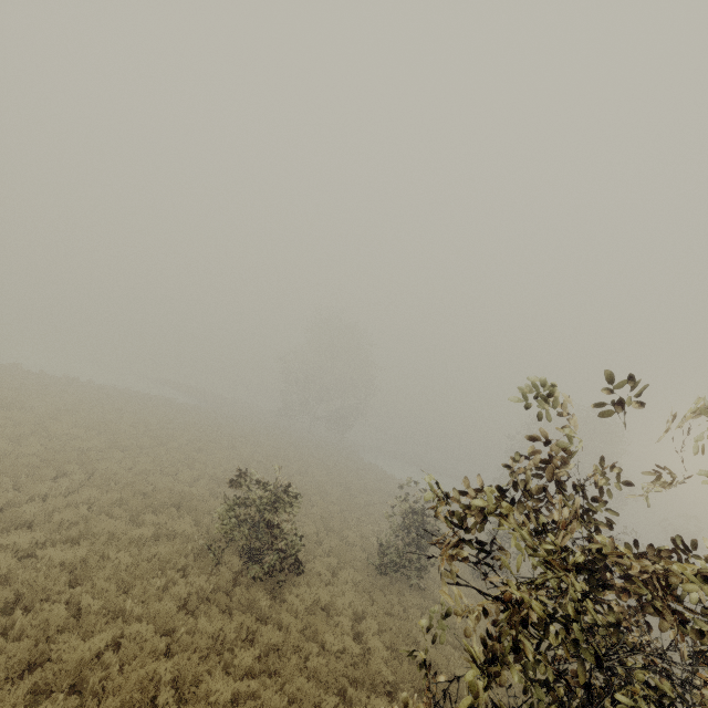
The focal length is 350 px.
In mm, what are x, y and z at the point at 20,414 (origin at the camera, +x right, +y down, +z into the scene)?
(-15163, 2741, 16094)

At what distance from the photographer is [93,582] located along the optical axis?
25.6 feet

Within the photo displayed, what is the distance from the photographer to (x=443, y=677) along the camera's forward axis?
12.7 feet

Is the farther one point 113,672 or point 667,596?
point 113,672

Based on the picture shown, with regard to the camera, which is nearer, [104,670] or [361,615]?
[104,670]

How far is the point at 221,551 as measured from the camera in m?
10.2

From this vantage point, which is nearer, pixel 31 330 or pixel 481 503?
pixel 481 503

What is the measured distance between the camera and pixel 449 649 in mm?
10320

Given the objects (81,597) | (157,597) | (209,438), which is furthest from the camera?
(209,438)

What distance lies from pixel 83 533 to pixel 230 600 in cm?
441

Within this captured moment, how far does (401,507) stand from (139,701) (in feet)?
31.0

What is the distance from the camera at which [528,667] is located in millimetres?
3062

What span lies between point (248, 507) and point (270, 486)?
832 millimetres

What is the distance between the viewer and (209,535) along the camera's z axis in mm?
12148

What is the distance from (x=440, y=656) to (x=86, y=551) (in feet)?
30.9

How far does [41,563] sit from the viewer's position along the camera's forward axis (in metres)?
8.15

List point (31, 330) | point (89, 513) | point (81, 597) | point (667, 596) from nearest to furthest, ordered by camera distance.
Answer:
point (667, 596), point (81, 597), point (89, 513), point (31, 330)

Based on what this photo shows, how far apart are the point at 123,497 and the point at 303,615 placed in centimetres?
760

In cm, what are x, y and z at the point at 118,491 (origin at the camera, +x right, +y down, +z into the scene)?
(-823, 482, 1239)

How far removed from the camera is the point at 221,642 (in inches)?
306
